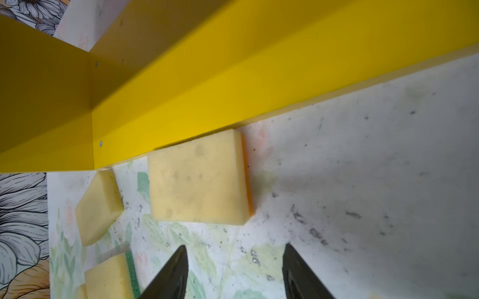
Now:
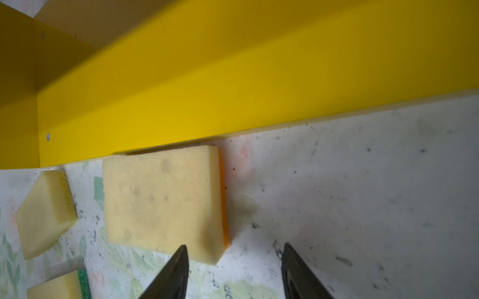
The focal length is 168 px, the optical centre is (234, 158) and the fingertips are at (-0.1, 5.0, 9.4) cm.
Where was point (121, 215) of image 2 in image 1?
[163, 196]
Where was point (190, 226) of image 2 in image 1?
[221, 196]
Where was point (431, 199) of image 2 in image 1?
[426, 152]
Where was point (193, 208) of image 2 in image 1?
[223, 180]
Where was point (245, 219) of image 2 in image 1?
[266, 190]
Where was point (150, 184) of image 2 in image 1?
[187, 167]
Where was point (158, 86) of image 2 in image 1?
[190, 89]
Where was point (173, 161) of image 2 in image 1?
[205, 146]
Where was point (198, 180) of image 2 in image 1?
[226, 157]
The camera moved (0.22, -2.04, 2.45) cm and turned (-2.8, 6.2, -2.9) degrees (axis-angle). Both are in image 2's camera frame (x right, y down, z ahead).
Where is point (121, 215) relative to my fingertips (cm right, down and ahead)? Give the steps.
Same point in image 1: (163, 196)
Lens distortion: small
Without the rotation = (163, 196) rotated by (2.8, -6.2, 2.9) degrees = (140, 185)
Disparity in y = 185 - 215 = -30 px
Pixels from centre = 185 - 158 = 27 px
Depth = (focal length * move down - pixels from centre * move ahead) / disparity = (168 * (-2.04) - 27 * 2.45) / (-30) = (-342.72 - 66.15) / (-30) = -408.87 / (-30) = 13.6 cm
Right of the camera: about -9.2 cm
Down from the camera: about 4.3 cm
From the fingertips = (right, down, depth) - fingertips = (-9.2, 4.3, 13.6) - (-0.1, 5.0, 9.4) = (-9.1, -0.7, 4.2) cm
Would closing now pinch that exact spot? no
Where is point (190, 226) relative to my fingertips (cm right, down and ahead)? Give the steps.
Same point in image 1: (221, 196)
Lens distortion: small
Without the rotation = (221, 196) rotated by (2.8, -6.2, 2.9) degrees = (201, 187)
Disparity in y = 187 - 226 = -39 px
Pixels from centre = 187 - 158 = 29 px
Depth = (focal length * move down - pixels from centre * move ahead) / disparity = (168 * (-2.04) - 29 * 2.45) / (-39) = (-342.72 - 71.05) / (-39) = -413.77 / (-39) = 10.6 cm
Right of the camera: about -2.8 cm
Down from the camera: about 4.0 cm
From the fingertips = (right, down, depth) - fingertips = (-2.8, 4.0, 10.6) - (-0.1, 5.0, 9.4) = (-2.7, -1.0, 1.2) cm
Would closing now pinch that exact spot? no
